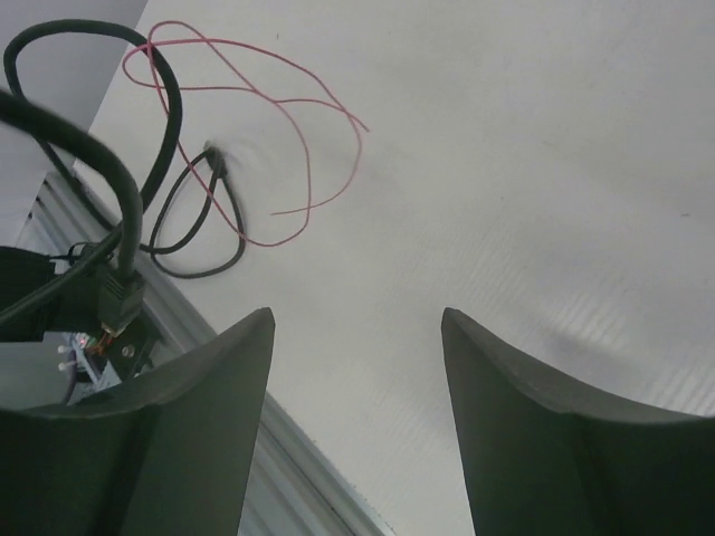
Need to know the nearer one: the spot at (8, 176) or the spot at (239, 107).
The spot at (239, 107).
How much distance separates the camera from the spot at (503, 103)?
It's 11.7 inches away.
Compared with the spot at (354, 379), is the spot at (91, 403) closer to the camera? Return a boolean.
true
The spot at (326, 333) is less than 30 inches from camera, true? Return a boolean.
true
How far does the camera sit from the spot at (383, 87)?
Close to 13.9 inches.
